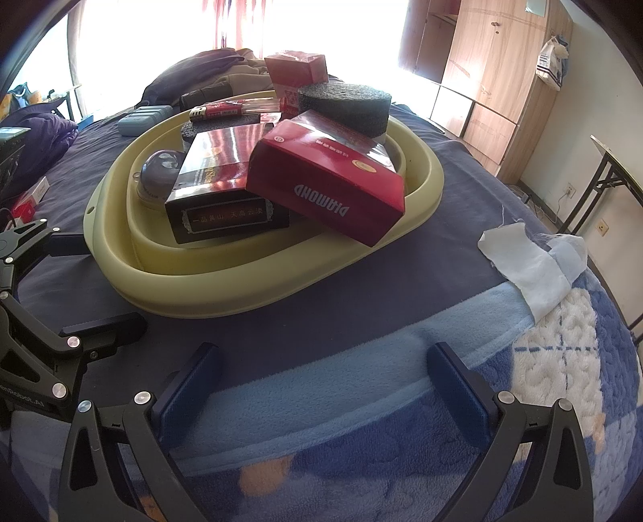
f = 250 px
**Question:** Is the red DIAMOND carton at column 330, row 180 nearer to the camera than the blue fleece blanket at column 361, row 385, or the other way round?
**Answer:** The red DIAMOND carton

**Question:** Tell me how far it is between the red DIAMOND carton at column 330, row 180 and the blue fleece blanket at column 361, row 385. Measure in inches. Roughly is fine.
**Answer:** 4 inches

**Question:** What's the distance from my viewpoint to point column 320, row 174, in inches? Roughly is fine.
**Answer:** 3 inches

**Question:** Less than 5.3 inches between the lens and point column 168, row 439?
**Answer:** Yep

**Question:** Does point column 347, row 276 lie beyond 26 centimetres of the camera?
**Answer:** Nope

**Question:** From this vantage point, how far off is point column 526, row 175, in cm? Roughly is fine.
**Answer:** 134 centimetres

